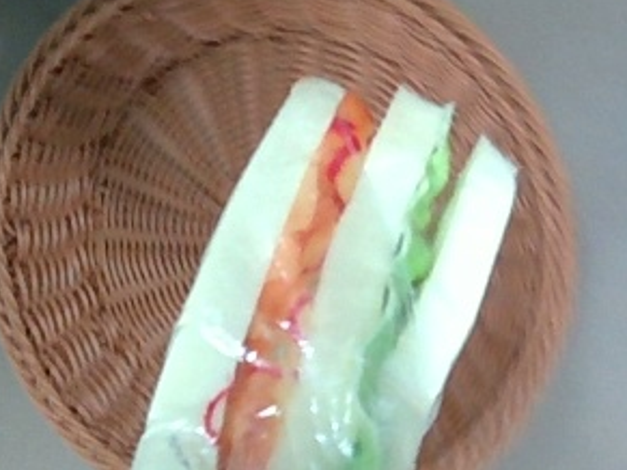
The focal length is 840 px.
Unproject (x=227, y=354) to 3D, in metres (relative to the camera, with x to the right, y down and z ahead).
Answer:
(-0.012, 0.017, 0.118)

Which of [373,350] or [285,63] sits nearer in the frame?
[373,350]

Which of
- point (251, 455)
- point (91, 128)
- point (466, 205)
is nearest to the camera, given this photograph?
point (251, 455)

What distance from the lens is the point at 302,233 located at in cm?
12.6

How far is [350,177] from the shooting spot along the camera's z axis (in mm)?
131

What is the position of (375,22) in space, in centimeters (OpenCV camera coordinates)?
(3.0, -10.0, 39.3)

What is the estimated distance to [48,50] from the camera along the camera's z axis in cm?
40.6

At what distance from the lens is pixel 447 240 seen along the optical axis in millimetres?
129

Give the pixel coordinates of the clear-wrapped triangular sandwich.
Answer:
[319, 406]

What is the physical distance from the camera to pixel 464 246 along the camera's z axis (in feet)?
0.42

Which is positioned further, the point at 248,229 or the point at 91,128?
the point at 91,128

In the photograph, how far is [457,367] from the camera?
432 millimetres

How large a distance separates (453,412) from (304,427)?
1.066ft

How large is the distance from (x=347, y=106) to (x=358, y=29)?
0.915 ft

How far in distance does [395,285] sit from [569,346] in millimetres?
344

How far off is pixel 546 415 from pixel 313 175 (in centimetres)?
35.8

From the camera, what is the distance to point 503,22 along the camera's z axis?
41.4 centimetres

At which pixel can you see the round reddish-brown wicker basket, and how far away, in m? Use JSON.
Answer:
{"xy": [93, 180], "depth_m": 0.457}

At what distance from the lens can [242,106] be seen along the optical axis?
1.428 ft
